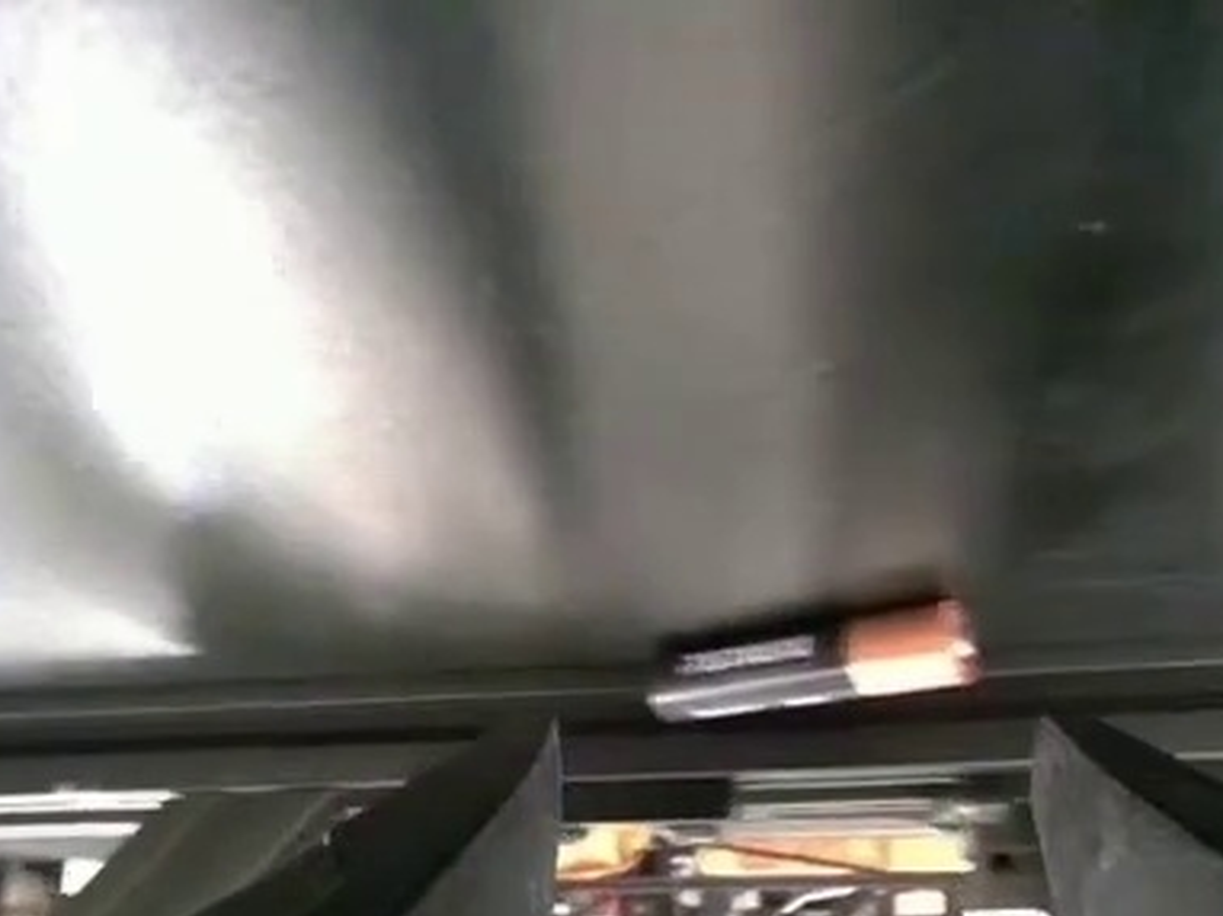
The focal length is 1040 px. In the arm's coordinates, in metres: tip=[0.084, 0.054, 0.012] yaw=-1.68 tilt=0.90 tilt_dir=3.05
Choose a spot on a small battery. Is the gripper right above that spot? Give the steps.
Small battery: pixel (885, 654)
Going straight down, the gripper lands at: (778, 548)
Gap right in the picture: about 0.014 m
Gap up in the picture: about -0.016 m
Picture right, in the arm's axes = (cos(yaw), sin(yaw)) = (cos(-1.68), sin(-1.68)) = (-0.109, -0.994)
Picture up, in the arm's axes = (-sin(yaw), cos(yaw)) = (0.994, -0.109)
Move = gap right * picture right + gap up * picture up = 0.014 * (-0.109, -0.994) + (-0.016) * (0.994, -0.109) = (-0.017, -0.012) m
Target = tip + move = (0.084, 0.054) + (-0.017, -0.012) = (0.067, 0.042) m
Length of the move = sqrt((-0.017)^2 + (-0.012)^2) = 0.021 m
Lined up (within 0.02 m)? 0.021 >= 0.02, so no
